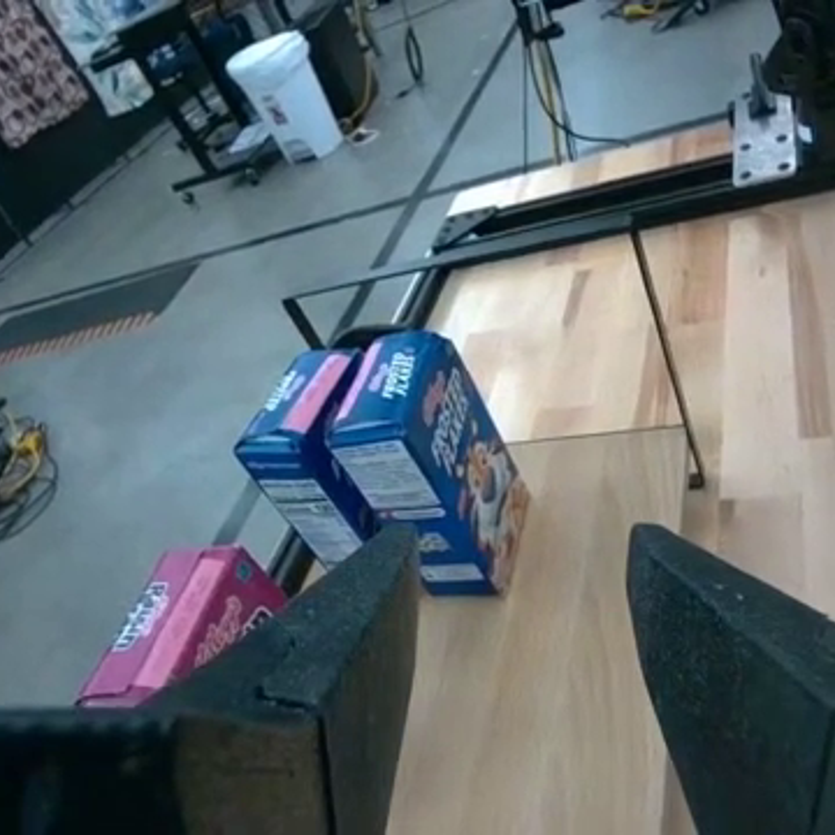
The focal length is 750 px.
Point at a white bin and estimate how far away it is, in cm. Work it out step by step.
Pixel: (272, 70)
Edges: (258, 111), (319, 88)
Size in pixels = sqrt((319 - 258)^2 + (111 - 88)^2) = 65 px
Real size: about 35.3 cm
Distance = focal length * real size / size in pixels = 750 * 35.3 / 65 = 407.3 cm
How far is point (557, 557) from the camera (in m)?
0.39
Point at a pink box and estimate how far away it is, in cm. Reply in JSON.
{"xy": [209, 599], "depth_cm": 28.5}
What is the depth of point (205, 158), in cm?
450.0
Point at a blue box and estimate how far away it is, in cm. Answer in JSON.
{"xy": [281, 453], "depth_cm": 34.3}
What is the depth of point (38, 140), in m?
5.30
